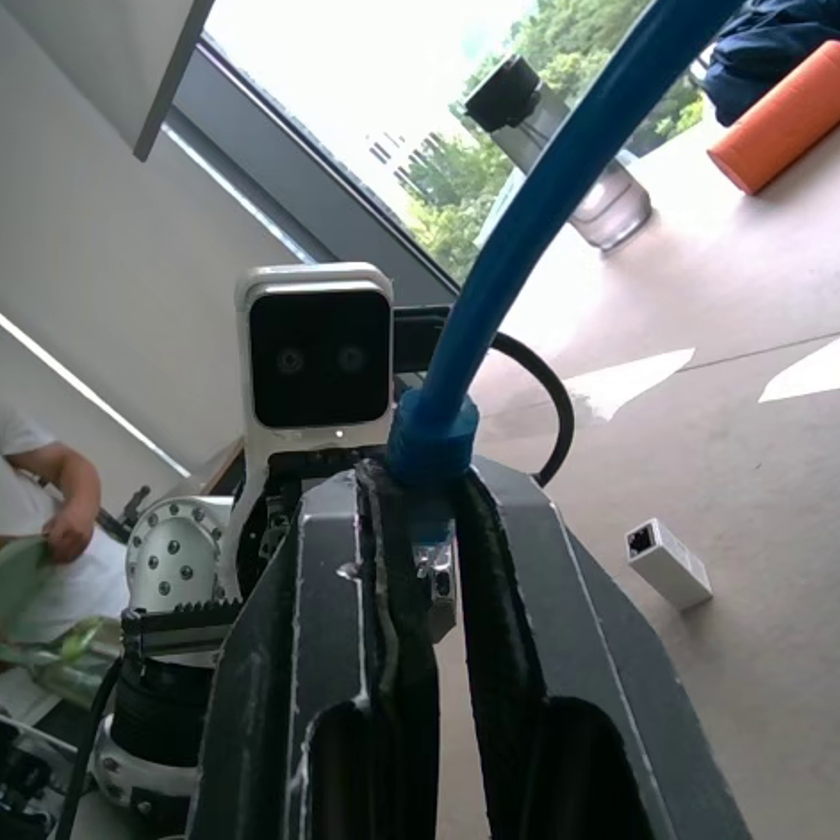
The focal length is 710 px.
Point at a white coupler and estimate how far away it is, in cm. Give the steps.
Location: (664, 560)
Edges: (632, 532), (705, 600)
Apparent span = sqrt((705 - 632)**2 + (600 - 532)**2) = 100 px
Physical span ~ 3.9 cm
Depth = focal length * physical span / apparent span = 710 * 3.9 / 100 = 27.7 cm
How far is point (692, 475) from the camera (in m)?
0.342
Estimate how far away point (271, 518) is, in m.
0.223
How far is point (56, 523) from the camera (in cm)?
124.2
